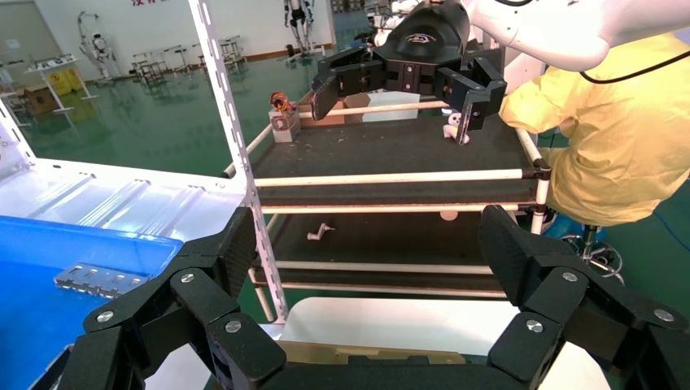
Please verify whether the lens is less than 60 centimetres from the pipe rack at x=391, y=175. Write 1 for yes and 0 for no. 0
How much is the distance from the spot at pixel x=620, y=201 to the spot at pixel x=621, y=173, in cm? 12.0 centimetres.
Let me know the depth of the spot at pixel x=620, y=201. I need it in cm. 115.4 centimetres.
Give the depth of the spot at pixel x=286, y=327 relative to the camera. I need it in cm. 73.1 centimetres.
